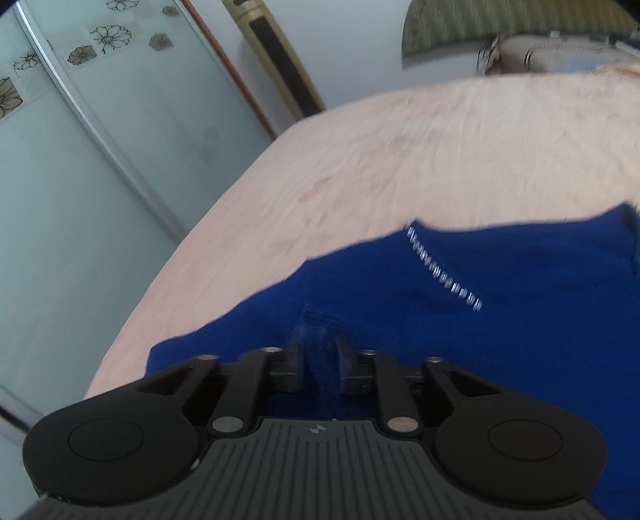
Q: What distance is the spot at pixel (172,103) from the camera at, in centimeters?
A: 85.1 centimeters
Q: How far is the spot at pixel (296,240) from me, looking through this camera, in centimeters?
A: 30.5 centimeters
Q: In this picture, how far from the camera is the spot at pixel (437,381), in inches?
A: 2.9 inches
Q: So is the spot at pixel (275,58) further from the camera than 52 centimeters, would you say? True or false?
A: true
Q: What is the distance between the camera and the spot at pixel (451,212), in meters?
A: 0.231 meters
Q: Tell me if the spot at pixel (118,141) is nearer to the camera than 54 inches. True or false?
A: true
